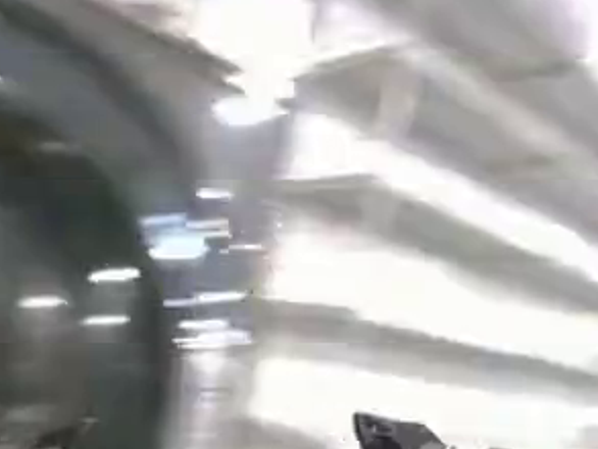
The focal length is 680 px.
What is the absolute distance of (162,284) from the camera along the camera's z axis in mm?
615

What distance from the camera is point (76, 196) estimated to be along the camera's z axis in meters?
0.572

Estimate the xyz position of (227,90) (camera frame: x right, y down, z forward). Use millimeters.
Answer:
(-67, -121, 626)

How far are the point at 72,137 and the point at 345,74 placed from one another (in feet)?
4.496

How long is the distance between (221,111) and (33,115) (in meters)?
0.172

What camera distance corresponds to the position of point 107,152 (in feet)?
1.861

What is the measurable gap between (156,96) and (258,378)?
1268 mm

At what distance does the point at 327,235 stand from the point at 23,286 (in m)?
1.377

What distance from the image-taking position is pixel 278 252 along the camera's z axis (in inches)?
70.91

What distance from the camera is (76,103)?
54.0cm

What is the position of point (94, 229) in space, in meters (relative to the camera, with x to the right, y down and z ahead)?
(-0.182, 0.004, 0.587)

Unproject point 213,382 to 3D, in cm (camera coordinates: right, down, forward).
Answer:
(-8.3, 15.3, 64.2)

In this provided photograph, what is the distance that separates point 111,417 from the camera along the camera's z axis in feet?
1.993

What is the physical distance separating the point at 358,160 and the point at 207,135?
1.363 m

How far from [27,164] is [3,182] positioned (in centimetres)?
2.6

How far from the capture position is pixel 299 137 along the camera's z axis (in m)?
1.839

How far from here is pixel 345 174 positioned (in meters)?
1.917

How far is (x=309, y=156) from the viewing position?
6.080ft
